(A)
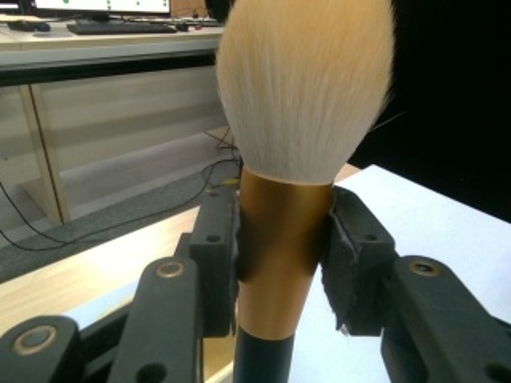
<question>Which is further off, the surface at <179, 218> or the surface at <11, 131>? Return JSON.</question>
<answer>{"estimate": "surface at <11, 131>"}</answer>
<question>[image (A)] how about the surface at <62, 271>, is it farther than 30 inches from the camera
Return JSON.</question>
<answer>{"estimate": false}</answer>
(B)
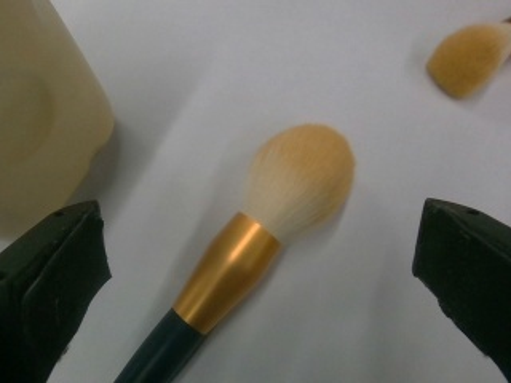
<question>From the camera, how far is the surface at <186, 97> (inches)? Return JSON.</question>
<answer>{"estimate_in": 7.1}</answer>
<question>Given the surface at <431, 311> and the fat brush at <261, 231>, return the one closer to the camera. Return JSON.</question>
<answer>{"estimate": "fat brush at <261, 231>"}</answer>
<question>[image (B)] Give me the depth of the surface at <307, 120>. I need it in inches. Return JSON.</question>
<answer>{"estimate_in": 7.1}</answer>
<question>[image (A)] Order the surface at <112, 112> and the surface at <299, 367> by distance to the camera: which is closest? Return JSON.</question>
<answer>{"estimate": "surface at <299, 367>"}</answer>
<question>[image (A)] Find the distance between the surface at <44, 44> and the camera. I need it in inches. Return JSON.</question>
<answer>{"estimate_in": 43.7}</answer>
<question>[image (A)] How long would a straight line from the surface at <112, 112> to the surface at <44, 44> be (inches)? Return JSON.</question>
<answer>{"estimate_in": 14.5}</answer>
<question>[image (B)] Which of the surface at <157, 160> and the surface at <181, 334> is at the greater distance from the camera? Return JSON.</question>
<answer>{"estimate": "surface at <157, 160>"}</answer>
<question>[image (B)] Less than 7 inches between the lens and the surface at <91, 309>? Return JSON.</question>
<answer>{"estimate": true}</answer>
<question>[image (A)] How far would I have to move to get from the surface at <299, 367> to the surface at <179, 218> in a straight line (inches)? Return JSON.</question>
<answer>{"estimate_in": 11.0}</answer>
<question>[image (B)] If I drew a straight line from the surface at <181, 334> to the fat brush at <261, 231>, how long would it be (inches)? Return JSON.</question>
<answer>{"estimate_in": 1.9}</answer>
